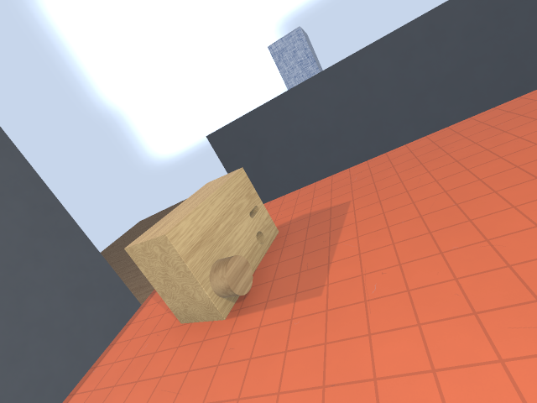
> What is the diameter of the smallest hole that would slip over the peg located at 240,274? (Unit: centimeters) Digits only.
4.2
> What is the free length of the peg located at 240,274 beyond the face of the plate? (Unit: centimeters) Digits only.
2.4
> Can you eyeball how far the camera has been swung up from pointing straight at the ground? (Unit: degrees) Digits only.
74
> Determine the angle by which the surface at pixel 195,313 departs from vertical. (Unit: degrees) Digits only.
0
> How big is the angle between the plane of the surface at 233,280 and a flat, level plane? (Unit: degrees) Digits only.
90
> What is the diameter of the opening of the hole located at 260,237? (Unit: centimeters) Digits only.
1.8
